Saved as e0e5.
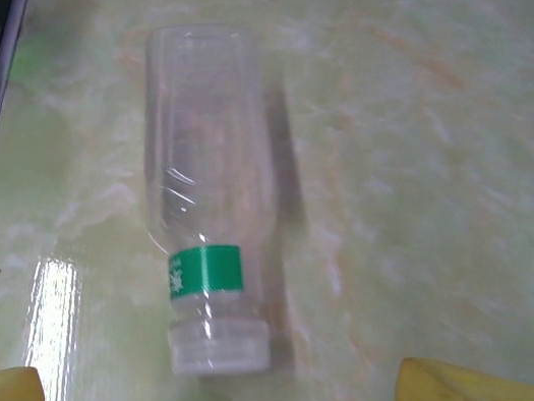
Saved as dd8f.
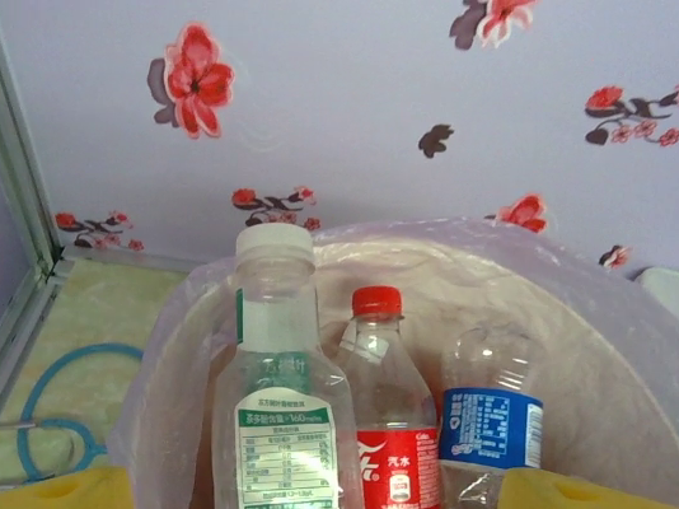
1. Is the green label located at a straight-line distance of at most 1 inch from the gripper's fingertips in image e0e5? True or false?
false
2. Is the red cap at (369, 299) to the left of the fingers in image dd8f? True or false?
false
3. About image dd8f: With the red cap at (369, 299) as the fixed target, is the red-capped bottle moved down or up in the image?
up
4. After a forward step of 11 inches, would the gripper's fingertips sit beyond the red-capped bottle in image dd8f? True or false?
true
